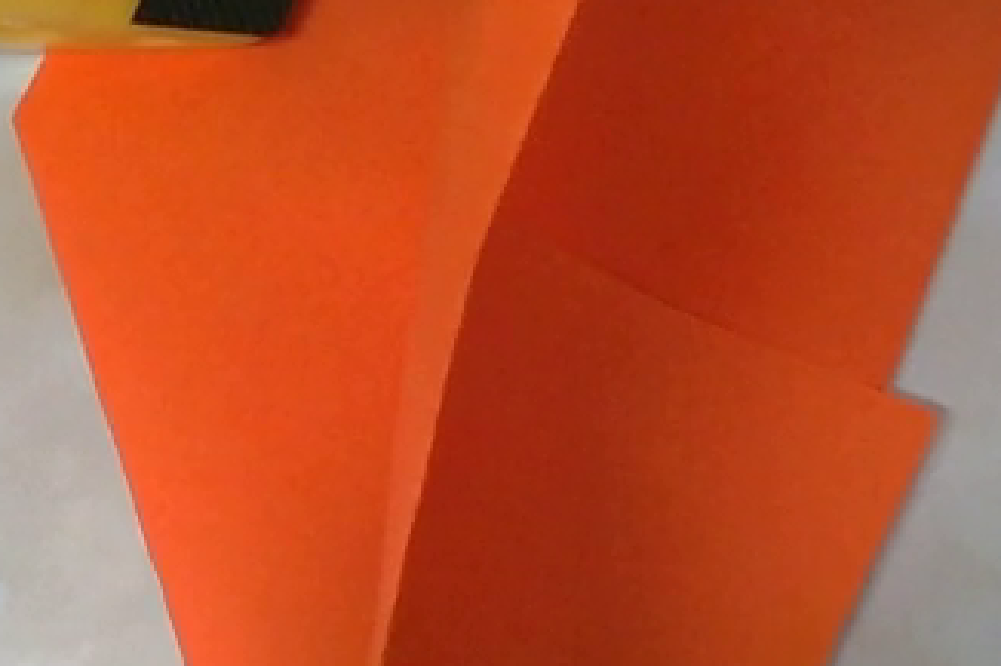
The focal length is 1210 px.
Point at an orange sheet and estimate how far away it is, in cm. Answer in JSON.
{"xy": [495, 296], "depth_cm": 11.1}
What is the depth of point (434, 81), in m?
0.123
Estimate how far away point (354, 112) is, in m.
0.125
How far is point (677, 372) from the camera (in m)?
0.107
